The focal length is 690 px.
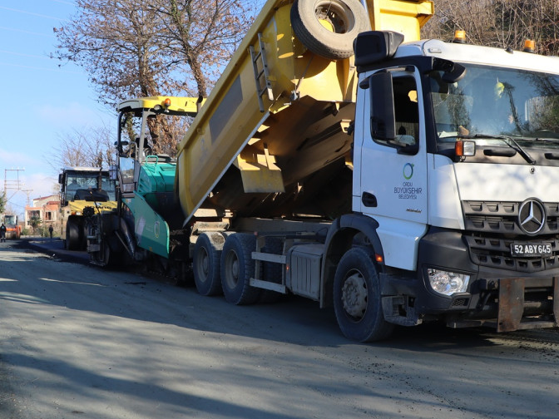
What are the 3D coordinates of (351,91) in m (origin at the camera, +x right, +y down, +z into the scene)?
(0.85, -1.40, 8.20)

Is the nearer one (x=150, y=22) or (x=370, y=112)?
(x=370, y=112)

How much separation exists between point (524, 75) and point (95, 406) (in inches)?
201

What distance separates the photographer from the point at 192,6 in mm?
21714

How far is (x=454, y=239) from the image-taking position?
21.1 feet

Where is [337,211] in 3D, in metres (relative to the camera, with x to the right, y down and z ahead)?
(0.87, 0.03, 10.41)

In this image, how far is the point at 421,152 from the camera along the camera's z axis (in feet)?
21.7

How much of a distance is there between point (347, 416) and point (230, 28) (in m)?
18.5

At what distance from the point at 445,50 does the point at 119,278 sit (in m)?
9.42

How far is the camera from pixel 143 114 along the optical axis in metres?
13.2

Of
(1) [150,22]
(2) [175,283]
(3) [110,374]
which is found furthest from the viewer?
(1) [150,22]

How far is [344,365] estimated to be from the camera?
6512 millimetres

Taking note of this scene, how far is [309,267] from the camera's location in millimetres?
8321

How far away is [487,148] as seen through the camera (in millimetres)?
6460

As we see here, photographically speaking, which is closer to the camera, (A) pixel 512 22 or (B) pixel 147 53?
(A) pixel 512 22

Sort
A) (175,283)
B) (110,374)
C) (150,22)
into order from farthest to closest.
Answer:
(150,22)
(175,283)
(110,374)

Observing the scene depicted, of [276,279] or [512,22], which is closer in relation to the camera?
[276,279]

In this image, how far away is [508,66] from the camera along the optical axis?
22.8 feet

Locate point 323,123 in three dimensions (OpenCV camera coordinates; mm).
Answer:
(553, -1093, 8795)

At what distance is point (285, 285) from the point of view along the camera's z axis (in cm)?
898

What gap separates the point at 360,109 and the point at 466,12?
26.8 ft

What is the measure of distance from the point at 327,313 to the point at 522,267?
3552mm

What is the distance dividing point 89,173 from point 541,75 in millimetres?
21707
